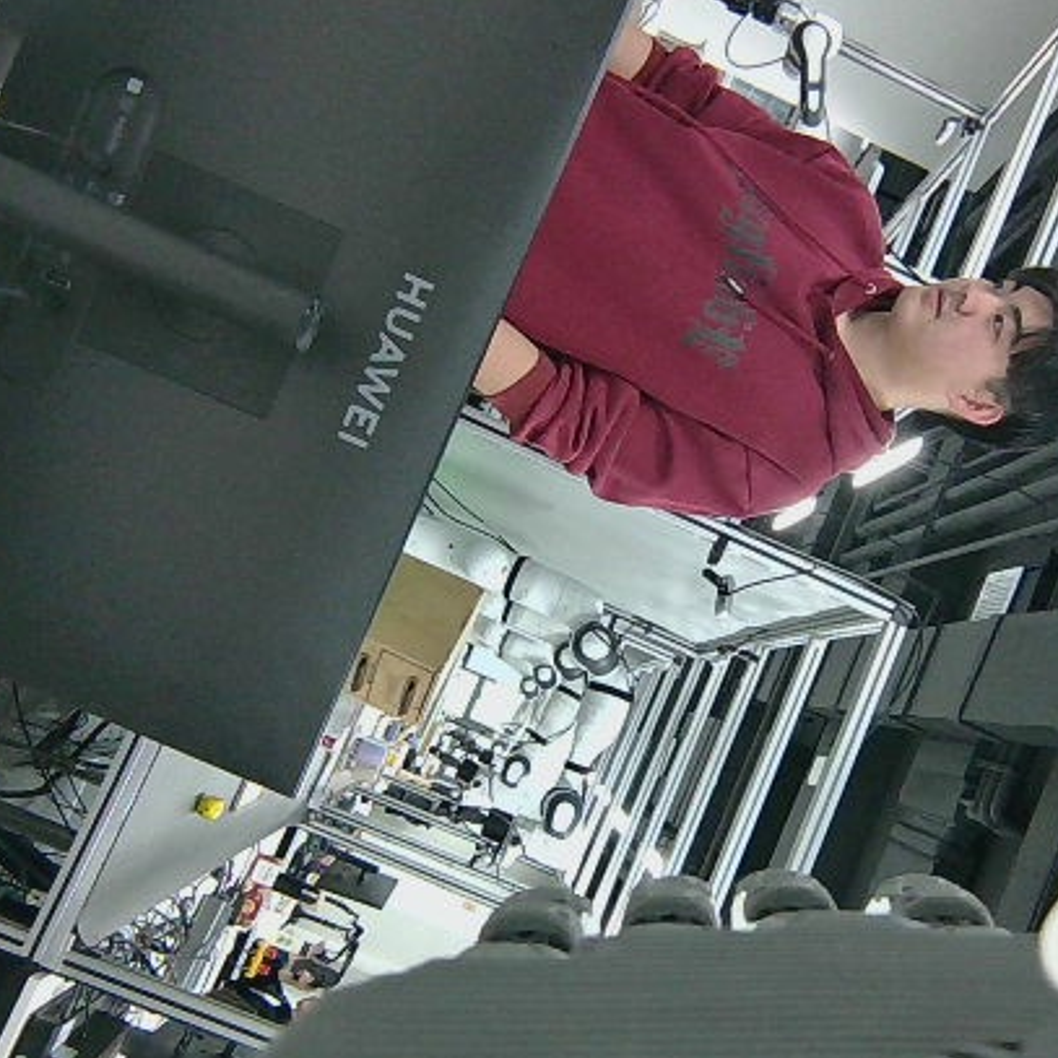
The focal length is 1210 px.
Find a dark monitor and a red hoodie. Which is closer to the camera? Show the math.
Dark monitor: at (139, 505), depth ≈ 71.2 cm
Red hoodie: at (705, 245), depth ≈ 140.8 cm
Compare the depths: 71.2 < 140.8
Closer: dark monitor
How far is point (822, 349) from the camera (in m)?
1.485
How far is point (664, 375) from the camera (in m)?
1.421
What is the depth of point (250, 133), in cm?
70.5
